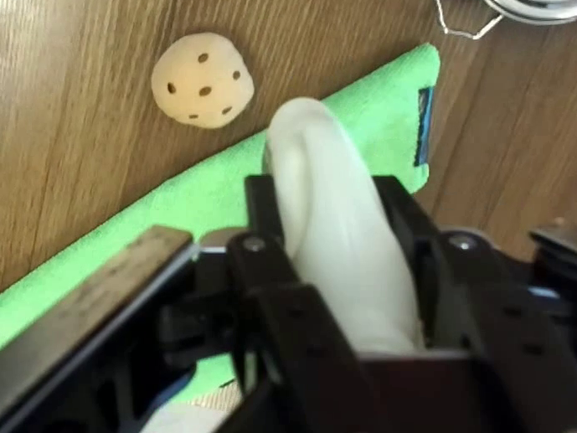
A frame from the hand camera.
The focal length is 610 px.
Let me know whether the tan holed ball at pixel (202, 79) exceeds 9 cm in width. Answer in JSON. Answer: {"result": false}
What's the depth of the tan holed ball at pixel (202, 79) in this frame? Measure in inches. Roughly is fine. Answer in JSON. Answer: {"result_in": 12}
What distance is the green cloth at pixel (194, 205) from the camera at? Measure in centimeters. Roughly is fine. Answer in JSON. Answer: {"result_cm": 36}
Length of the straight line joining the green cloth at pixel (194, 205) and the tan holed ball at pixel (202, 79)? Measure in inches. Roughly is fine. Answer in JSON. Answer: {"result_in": 3}
